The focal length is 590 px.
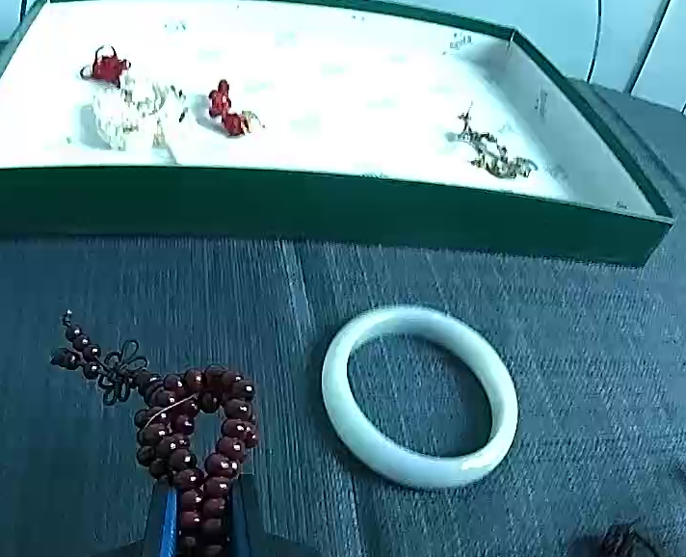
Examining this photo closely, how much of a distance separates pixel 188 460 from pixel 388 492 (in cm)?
7.8

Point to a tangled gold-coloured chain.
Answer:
(492, 154)

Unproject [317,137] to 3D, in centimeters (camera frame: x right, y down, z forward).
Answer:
(-1.1, -7.2, 29.7)

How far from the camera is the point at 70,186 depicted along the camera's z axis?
0.197 metres

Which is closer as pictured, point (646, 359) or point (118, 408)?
point (118, 408)

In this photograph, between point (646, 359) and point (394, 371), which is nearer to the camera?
point (394, 371)

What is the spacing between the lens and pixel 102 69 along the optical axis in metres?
0.297

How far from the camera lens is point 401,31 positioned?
15.48 inches

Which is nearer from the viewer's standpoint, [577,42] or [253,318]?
[253,318]

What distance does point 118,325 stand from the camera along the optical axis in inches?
7.53

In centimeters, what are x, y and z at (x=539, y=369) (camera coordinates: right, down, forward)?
(7.9, 3.3, 22.4)

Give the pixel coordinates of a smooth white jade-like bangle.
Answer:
(420, 398)

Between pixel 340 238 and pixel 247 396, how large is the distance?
4.72 inches

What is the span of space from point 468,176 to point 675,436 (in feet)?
0.533

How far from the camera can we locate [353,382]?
198 millimetres

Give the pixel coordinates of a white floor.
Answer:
(342, 102)

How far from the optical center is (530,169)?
0.327m

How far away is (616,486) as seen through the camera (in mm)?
194

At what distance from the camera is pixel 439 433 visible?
0.192 meters

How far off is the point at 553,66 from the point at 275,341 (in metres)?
0.292
